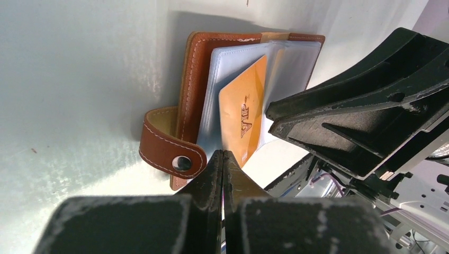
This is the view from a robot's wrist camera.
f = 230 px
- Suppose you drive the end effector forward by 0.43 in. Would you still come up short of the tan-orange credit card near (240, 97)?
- yes
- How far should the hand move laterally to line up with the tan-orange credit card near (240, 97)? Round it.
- 1 cm to the right
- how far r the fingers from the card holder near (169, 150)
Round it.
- 5 cm
